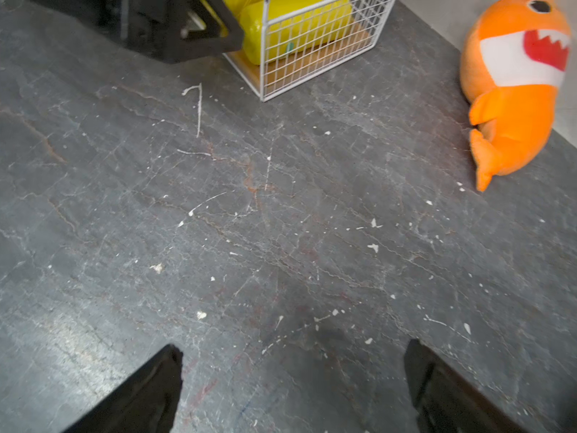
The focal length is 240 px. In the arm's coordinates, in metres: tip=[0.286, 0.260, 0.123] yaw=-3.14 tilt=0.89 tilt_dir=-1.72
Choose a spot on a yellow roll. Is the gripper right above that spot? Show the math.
Yellow roll: at (321, 26)
Where the gripper would land: (275, 342)
Gap right in the image ≈ 0.030 m
Gap up in the image ≈ 0.294 m
Image right, in the arm's axes = (cos(yaw), sin(yaw)) = (cos(-3.14), sin(-3.14)) = (-1.000, -0.002)
Image up, in the arm's axes = (-sin(yaw), cos(yaw)) = (0.002, -1.000)
Move = gap right × image right + gap up × image up = 0.030 × (-1.000, -0.002) + 0.294 × (0.002, -1.000) = (-0.029, -0.294) m
Goal = tip + move = (0.286, 0.260) + (-0.029, -0.294) = (0.257, -0.034) m
Distance to move = √((-0.029)² + (-0.294)²) = 0.295 m
Lined up (within 0.02 m)? 0.295 ≥ 0.02, so no
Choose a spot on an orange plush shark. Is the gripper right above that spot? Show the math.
Orange plush shark: at (515, 51)
Where the gripper would land: (275, 342)
Gap right in the image ≈ 0.245 m
Gap up in the image ≈ 0.275 m
Image right, in the arm's axes = (cos(yaw), sin(yaw)) = (cos(-3.14), sin(-3.14)) = (-1.000, -0.002)
Image up, in the arm's axes = (-sin(yaw), cos(yaw)) = (0.002, -1.000)
Move = gap right × image right + gap up × image up = 0.245 × (-1.000, -0.002) + 0.275 × (0.002, -1.000) = (-0.244, -0.275) m
Goal = tip + move = (0.286, 0.260) + (-0.244, -0.275) = (0.042, -0.015) m
Distance to move = √((-0.244)² + (-0.275)²) = 0.368 m
Lined up (within 0.02 m)? 0.368 ≥ 0.02, so no
